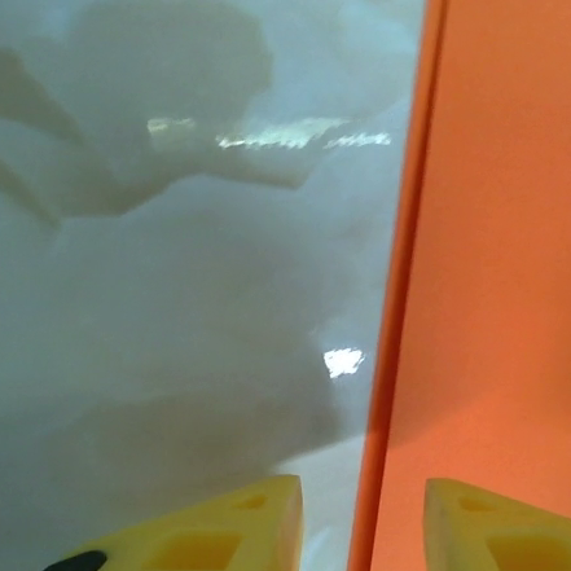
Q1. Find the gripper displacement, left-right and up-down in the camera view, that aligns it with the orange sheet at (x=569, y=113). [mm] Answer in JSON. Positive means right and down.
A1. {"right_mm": 43, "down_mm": -63}

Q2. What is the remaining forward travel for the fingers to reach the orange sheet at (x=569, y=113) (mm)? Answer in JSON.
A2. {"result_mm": 45}

